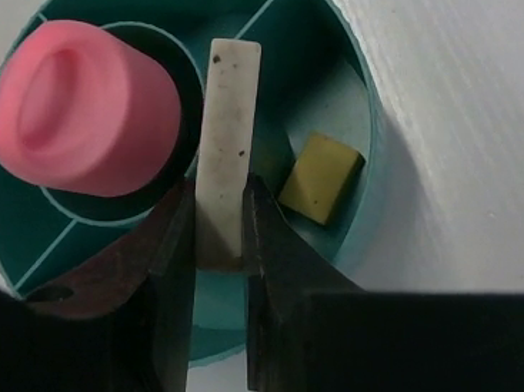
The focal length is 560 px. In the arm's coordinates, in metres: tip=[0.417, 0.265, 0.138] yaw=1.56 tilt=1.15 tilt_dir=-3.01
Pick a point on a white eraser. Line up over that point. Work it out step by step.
White eraser: pixel (232, 89)
Going straight down, the gripper lands at: (308, 221)
Error right in the image ~ 0.010 m (as if seen from straight overhead; perspective puts the point's pixel left of the landing spot)
Error up in the image ~ 0.020 m
Image right, in the arm's axes = (cos(yaw), sin(yaw)) = (cos(1.56), sin(1.56)) = (0.011, 1.000)
Image up, in the arm's axes = (-sin(yaw), cos(yaw)) = (-1.000, 0.011)
Move = error right * image right + error up * image up = 0.010 * (0.011, 1.000) + 0.020 * (-1.000, 0.011) = (-0.020, 0.010) m
New position = tip + move = (0.417, 0.265) + (-0.020, 0.010) = (0.397, 0.275) m
Distance to move = sqrt((-0.020)**2 + 0.010**2) = 0.022 m
Lined up already (within 0.02 m)? 0.022 >= 0.02, so no
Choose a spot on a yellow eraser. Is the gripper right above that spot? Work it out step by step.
Yellow eraser: pixel (326, 167)
Going straight down, the gripper lands at: (308, 221)
Error right in the image ~ 0.016 m
Error up in the image ~ 0.017 m
Image right, in the arm's axes = (cos(yaw), sin(yaw)) = (cos(1.56), sin(1.56)) = (0.011, 1.000)
Image up, in the arm's axes = (-sin(yaw), cos(yaw)) = (-1.000, 0.011)
Move = error right * image right + error up * image up = 0.016 * (0.011, 1.000) + 0.017 * (-1.000, 0.011) = (-0.017, 0.016) m
New position = tip + move = (0.417, 0.265) + (-0.017, 0.016) = (0.400, 0.281) m
Distance to move = sqrt((-0.017)**2 + 0.016**2) = 0.023 m
Lined up (within 0.02 m)? 0.023 >= 0.02, so no
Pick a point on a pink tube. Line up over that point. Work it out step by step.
Pink tube: pixel (84, 113)
Going straight down, the gripper lands at: (308, 221)
Error right in the image ~ -0.022 m
Error up in the image ~ 0.014 m
Image right, in the arm's axes = (cos(yaw), sin(yaw)) = (cos(1.56), sin(1.56)) = (0.011, 1.000)
Image up, in the arm's axes = (-sin(yaw), cos(yaw)) = (-1.000, 0.011)
Move = error right * image right + error up * image up = -0.022 * (0.011, 1.000) + 0.014 * (-1.000, 0.011) = (-0.014, -0.022) m
New position = tip + move = (0.417, 0.265) + (-0.014, -0.022) = (0.403, 0.243) m
Distance to move = sqrt((-0.014)**2 + (-0.022)**2) = 0.026 m
Lined up already (within 0.02 m)? 0.026 >= 0.02, so no
